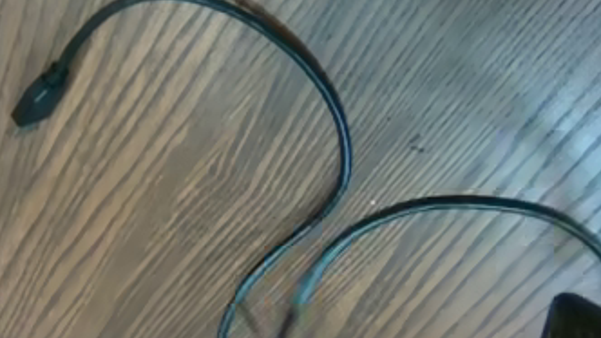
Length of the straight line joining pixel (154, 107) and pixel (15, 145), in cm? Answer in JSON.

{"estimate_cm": 8.0}

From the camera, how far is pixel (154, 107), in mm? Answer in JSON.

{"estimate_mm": 260}

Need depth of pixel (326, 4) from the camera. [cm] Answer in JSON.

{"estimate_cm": 22.5}

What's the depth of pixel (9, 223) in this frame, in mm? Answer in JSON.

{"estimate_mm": 309}

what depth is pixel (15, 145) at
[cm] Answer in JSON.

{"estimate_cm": 28.1}

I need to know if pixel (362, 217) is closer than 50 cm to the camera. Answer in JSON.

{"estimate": true}

